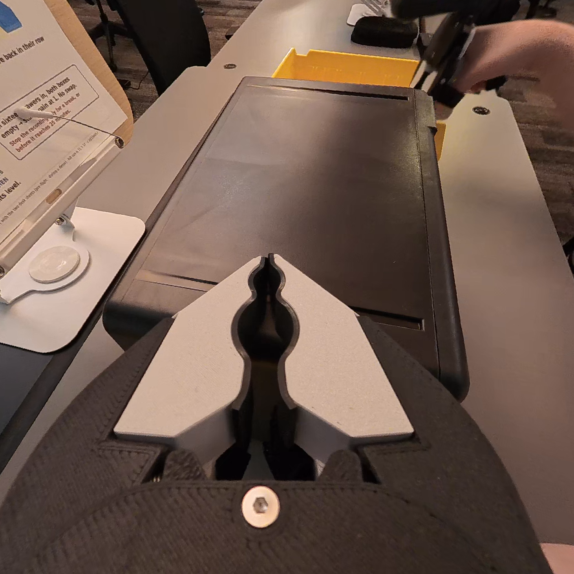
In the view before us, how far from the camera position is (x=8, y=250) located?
245 mm

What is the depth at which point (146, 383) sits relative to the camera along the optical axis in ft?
0.24

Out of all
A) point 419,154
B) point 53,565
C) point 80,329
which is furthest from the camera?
point 80,329

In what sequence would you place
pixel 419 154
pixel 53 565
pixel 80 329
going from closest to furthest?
pixel 53 565, pixel 419 154, pixel 80 329

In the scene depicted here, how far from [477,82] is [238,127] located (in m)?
0.40

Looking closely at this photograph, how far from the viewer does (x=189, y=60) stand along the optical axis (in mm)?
1010

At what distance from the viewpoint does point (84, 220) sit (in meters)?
0.46

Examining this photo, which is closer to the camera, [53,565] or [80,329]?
[53,565]

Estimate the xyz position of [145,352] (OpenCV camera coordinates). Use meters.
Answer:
(-0.038, 0.017, 0.082)

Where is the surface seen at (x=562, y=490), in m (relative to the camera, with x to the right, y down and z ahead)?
(0.244, 0.181, 0.295)

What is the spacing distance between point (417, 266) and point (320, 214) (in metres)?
0.06

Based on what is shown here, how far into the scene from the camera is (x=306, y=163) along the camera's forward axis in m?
0.21

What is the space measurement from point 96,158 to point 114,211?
17.3cm

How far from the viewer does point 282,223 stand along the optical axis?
0.17m

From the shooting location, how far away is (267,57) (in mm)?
910

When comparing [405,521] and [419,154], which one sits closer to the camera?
[405,521]

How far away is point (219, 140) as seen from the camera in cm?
22.3

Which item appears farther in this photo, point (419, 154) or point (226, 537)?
point (419, 154)

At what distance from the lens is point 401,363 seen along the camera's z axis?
0.269ft

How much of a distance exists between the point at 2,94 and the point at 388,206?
1.087 feet

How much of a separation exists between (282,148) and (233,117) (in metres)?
0.06

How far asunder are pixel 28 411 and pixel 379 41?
1.22m

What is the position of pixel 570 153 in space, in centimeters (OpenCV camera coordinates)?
(157.6, -74.7, 185.6)
